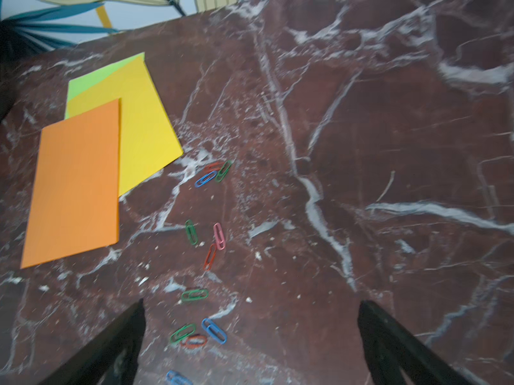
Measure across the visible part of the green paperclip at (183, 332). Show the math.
Physical span ~ 3.0 cm
Opposite edges: (170, 341), (195, 325)
Span in the image = sqrt((195 - 170)**2 + (341 - 325)**2) = 30 px
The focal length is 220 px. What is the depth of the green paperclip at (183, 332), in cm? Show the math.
Depth = focal length * physical span / span in the image = 220 * 3.0 / 30 = 22.0 cm
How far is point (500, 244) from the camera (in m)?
0.183
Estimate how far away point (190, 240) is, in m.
0.246
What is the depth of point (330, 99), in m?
0.260
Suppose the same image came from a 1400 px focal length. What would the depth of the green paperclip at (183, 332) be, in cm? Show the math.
Depth = focal length * physical span / span in the image = 1400 * 3.0 / 30 = 140.0 cm
